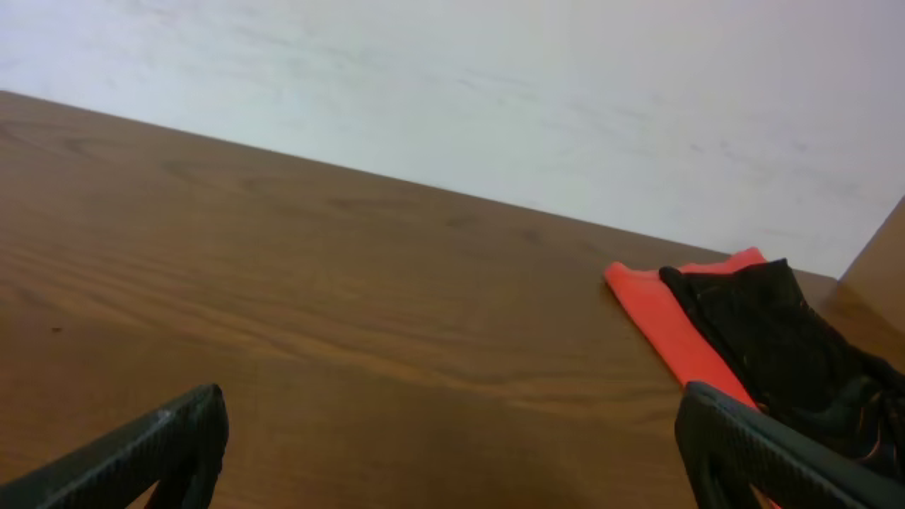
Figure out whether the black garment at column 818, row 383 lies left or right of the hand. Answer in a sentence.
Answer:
To line up with the black garment at column 818, row 383, the gripper must shift right.
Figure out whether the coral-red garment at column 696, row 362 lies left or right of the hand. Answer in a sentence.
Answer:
To line up with the coral-red garment at column 696, row 362, the gripper must shift right.
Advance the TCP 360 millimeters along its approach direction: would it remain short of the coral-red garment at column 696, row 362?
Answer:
No.
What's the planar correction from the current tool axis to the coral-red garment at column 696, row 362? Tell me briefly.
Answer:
The gripper should go 216 millimeters right and 183 millimeters down.
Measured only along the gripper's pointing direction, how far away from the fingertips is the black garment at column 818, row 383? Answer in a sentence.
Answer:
In the pointing direction, the distance still to close between the jaws and the black garment at column 818, row 383 is 230 millimeters.
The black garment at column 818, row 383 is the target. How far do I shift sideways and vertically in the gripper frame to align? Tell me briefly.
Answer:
The gripper should go 307 millimeters right and 186 millimeters down.
